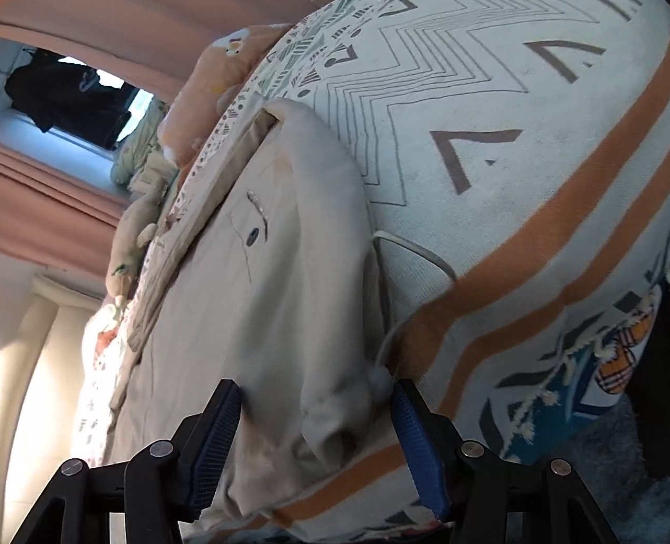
- In this image, which is closer: the spot at <488, 473> or the spot at <457, 223>?
- It's the spot at <488, 473>.
- In this image, which is closer: the spot at <322, 400> or the spot at <90, 436>?
- It's the spot at <322, 400>.
- In this image, which is closer: the spot at <97, 276> or the spot at <323, 259>?
- It's the spot at <323, 259>.
- How far back from the lens is the spot at <114, 164>?
- About 162.8 cm.
- Roughly how far is the spot at <322, 400> from the spot at <488, 473> in the actual scene?
- 5.2 cm
